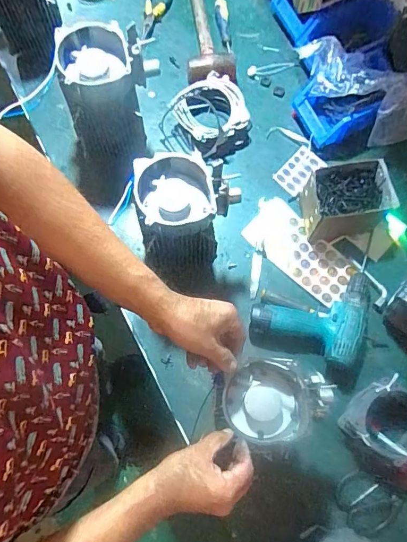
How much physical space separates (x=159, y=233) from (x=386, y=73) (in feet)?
1.744

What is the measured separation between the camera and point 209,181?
645 millimetres

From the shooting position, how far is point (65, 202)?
0.420 meters

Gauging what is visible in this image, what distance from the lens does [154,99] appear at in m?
0.955

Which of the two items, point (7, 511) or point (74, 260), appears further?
point (74, 260)

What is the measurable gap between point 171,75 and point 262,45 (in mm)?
208

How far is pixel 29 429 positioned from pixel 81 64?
0.638m

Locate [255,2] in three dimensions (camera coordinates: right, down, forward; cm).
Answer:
(11.2, -58.3, 104.2)

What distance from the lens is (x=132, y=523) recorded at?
15.87 inches

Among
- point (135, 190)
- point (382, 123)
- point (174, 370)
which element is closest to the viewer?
point (135, 190)

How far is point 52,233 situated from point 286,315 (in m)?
0.468

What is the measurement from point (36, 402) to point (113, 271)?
0.564 feet

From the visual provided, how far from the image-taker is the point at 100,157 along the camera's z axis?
0.802m

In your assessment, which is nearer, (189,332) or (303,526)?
(189,332)

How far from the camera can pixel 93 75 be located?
2.437 ft

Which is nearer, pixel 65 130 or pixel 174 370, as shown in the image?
pixel 174 370

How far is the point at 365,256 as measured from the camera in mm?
827

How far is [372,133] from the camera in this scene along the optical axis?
859 mm

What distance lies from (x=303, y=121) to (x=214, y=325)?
60.0 cm

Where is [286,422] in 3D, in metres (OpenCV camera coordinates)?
(0.116, 0.216, 0.555)

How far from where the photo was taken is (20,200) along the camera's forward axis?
15.64 inches

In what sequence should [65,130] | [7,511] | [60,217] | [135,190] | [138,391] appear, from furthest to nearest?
[138,391]
[65,130]
[135,190]
[60,217]
[7,511]

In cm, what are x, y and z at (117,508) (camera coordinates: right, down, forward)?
(-9.4, 25.9, 40.8)
